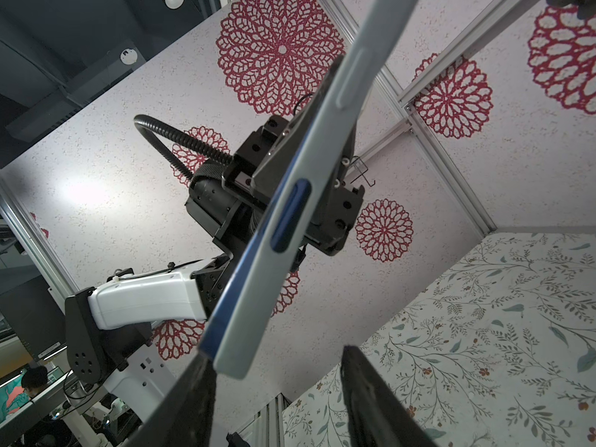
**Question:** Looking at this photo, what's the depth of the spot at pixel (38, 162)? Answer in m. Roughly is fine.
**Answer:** Approximately 0.64 meters

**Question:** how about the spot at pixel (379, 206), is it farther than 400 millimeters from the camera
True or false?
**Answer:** True

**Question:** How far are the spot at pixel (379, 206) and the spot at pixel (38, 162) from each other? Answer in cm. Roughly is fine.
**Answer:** Approximately 97 centimeters

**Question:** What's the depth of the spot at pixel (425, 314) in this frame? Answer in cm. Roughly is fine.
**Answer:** Approximately 60 centimeters

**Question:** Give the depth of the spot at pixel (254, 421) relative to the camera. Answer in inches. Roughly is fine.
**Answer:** Approximately 26 inches

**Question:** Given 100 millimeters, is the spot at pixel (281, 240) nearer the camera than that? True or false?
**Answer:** True

